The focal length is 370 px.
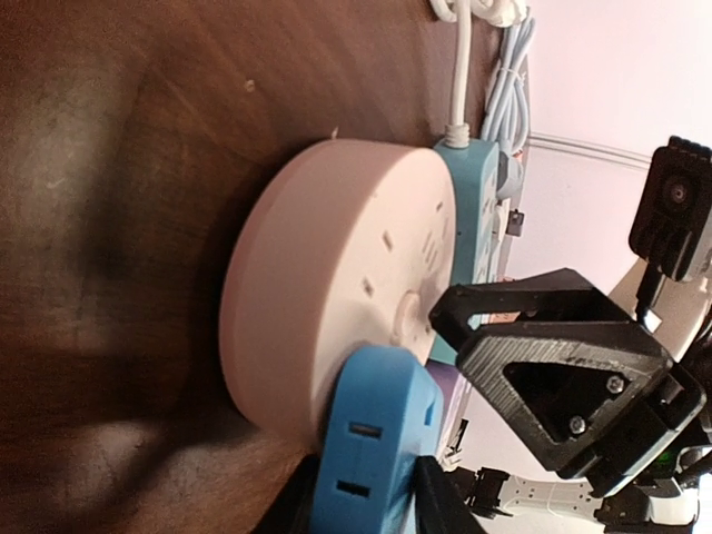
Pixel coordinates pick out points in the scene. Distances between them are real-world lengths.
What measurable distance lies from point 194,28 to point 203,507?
12.2 centimetres

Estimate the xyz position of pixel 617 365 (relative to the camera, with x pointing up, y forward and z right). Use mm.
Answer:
(-29, 105, 86)

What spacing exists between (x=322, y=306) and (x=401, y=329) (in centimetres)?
4.1

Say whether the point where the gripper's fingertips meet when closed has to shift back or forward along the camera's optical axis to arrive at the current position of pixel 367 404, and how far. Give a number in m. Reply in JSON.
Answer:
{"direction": "back", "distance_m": 0.020}

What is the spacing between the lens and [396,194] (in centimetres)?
8.6

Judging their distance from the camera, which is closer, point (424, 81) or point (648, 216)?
point (648, 216)

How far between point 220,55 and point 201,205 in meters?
0.032

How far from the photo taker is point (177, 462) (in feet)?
0.261

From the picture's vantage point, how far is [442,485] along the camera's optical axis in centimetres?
7.5

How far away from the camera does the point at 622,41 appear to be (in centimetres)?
41.7

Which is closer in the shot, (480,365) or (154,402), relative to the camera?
(154,402)

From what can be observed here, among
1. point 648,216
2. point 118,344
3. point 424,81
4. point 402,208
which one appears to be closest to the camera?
point 118,344

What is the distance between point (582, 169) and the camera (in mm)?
791

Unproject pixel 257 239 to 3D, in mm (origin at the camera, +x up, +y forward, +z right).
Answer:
(8, 75, -22)

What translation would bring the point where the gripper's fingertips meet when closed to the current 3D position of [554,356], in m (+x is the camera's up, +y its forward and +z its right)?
(0.029, 0.012, 0.058)

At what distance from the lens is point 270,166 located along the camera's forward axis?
0.291ft

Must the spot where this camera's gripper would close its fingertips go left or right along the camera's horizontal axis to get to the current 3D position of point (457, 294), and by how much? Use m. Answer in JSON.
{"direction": "right", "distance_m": 0.030}

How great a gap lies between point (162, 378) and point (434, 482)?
0.065 m

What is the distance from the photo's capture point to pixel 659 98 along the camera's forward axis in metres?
0.497

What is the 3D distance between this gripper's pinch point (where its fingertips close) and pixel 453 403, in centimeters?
20.3

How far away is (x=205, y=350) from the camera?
3.26 inches

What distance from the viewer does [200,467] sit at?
0.287 feet

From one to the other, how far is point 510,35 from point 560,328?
296 mm

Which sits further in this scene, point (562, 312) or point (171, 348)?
point (562, 312)

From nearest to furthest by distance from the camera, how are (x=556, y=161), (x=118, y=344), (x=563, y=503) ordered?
(x=118, y=344)
(x=563, y=503)
(x=556, y=161)

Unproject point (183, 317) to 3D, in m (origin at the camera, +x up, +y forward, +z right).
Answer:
(-0.008, 0.075, -0.040)
